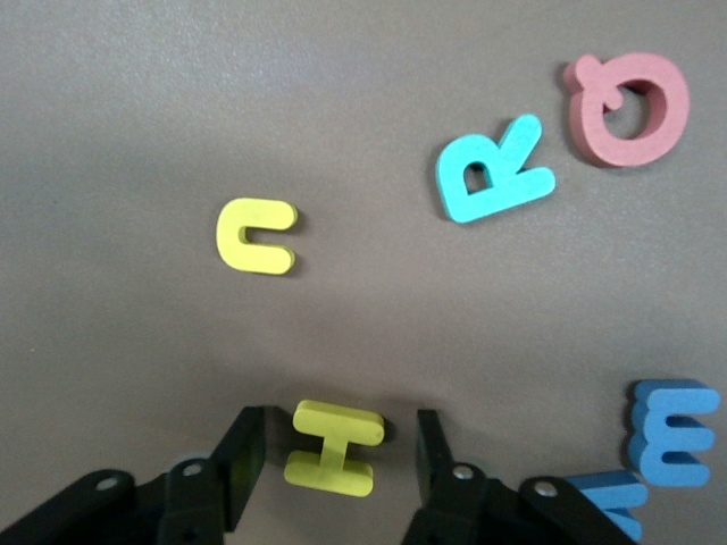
Input: camera to the surface at (178, 150) distance pls
Output: around 14.3 cm
Input: Give me the range from the camera to the surface at (145, 387).
Output: around 15.8 cm
Input: Taking 7 cm as the threshold, is the surface at (323, 341) beyond it from the camera?
Output: yes
Input: How far do you reckon the surface at (323, 341) is from the surface at (178, 150)?
Output: around 7.9 cm
Input: distance from camera to the surface at (698, 267)?
Output: around 14.5 cm
